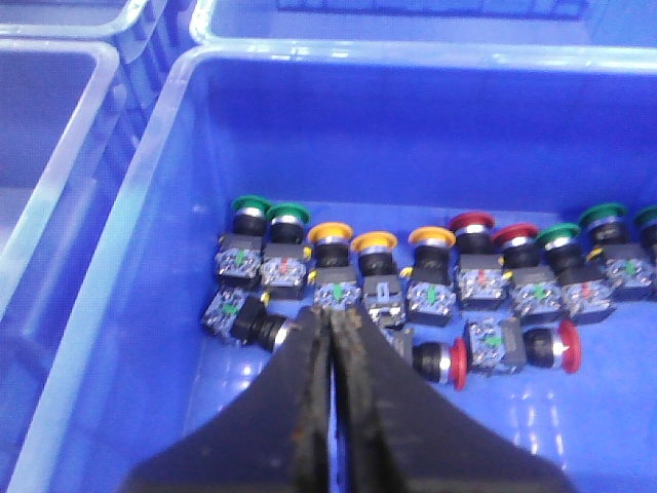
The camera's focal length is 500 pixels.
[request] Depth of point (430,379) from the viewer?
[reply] 0.368m
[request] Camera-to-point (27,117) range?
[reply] 0.395m
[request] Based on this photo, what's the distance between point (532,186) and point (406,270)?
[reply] 0.136m
